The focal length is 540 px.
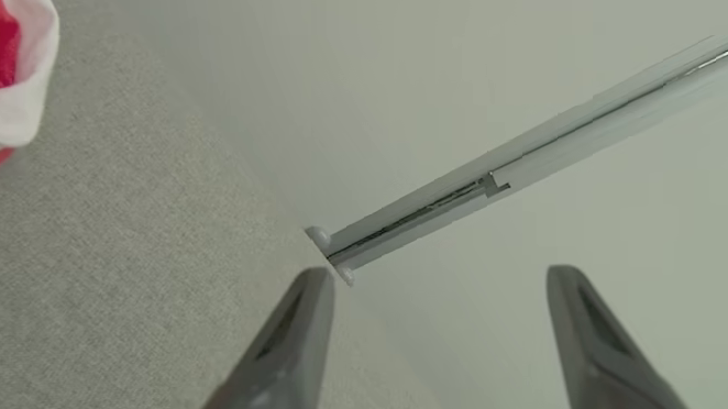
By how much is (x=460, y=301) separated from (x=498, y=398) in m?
0.215

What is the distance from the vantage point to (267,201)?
16.55 inches

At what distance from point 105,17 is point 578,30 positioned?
51.8cm

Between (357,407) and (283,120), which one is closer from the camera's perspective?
(357,407)

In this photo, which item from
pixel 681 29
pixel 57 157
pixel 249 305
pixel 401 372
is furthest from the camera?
pixel 681 29

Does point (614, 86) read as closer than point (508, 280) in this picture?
Yes

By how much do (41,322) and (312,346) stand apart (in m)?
0.155

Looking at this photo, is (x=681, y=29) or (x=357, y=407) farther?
(x=681, y=29)

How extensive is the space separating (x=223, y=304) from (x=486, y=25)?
50.3 cm

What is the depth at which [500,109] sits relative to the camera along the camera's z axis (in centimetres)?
69.9

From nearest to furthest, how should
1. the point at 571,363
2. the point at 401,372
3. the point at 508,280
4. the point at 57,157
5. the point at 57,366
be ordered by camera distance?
the point at 571,363
the point at 57,366
the point at 57,157
the point at 401,372
the point at 508,280

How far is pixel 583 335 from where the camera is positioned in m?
0.081

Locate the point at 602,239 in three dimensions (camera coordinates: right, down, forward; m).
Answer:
(0.348, 0.049, 0.745)

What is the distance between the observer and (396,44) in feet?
2.224

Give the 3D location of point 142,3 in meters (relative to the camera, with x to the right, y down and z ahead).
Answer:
(-0.256, -0.235, 0.690)

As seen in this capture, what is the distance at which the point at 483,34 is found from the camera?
66.1cm

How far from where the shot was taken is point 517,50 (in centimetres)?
66.3

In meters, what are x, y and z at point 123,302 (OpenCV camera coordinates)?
(-0.100, 0.042, 0.241)

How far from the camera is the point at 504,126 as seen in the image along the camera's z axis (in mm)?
708

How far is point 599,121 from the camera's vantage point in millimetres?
686

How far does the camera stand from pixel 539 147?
714 mm

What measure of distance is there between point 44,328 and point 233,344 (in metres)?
0.096

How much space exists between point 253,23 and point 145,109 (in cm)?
38.6
